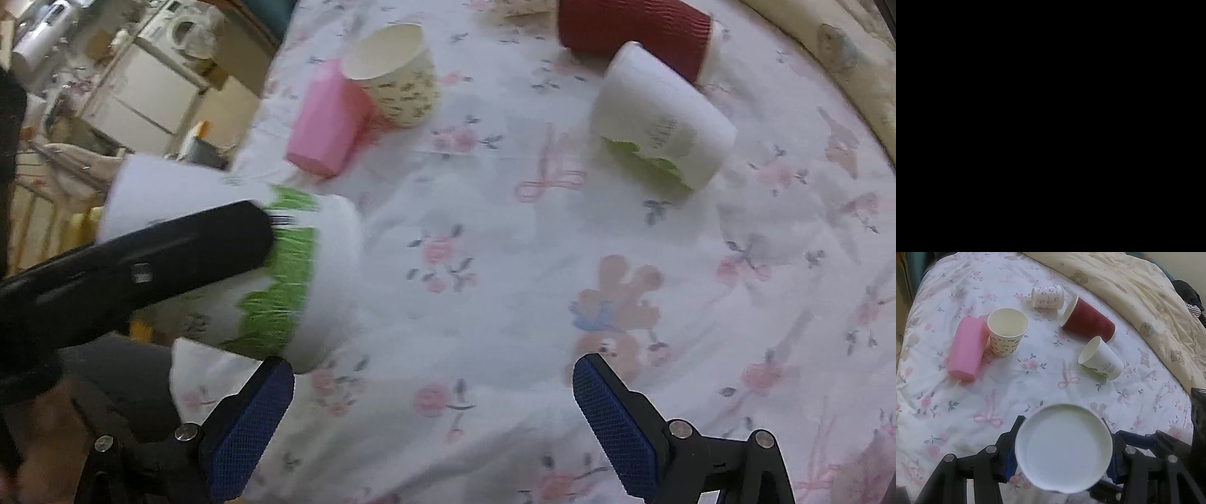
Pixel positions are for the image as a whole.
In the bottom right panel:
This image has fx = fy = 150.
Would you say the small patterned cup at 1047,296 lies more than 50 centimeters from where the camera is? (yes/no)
No
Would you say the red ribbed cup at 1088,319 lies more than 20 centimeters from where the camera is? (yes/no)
Yes
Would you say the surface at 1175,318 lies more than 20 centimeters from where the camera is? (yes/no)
Yes
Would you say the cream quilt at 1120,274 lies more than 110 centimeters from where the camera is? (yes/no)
No
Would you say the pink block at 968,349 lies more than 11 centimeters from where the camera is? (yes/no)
Yes
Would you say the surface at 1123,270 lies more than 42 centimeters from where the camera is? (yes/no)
Yes
